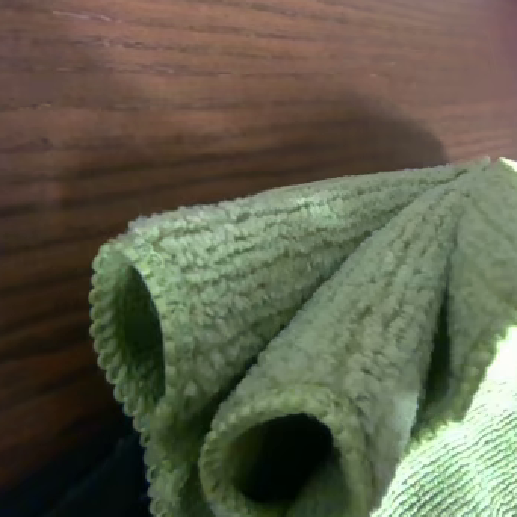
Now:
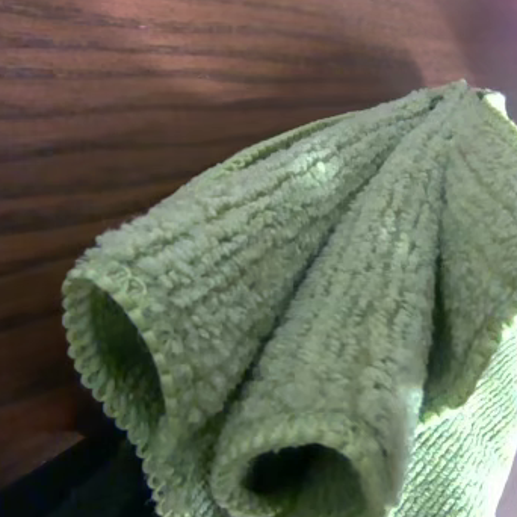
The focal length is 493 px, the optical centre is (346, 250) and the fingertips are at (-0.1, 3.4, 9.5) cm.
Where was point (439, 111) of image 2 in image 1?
[460, 178]
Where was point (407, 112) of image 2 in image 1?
[430, 178]
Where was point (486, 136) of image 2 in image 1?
[496, 186]
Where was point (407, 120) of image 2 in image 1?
[430, 184]
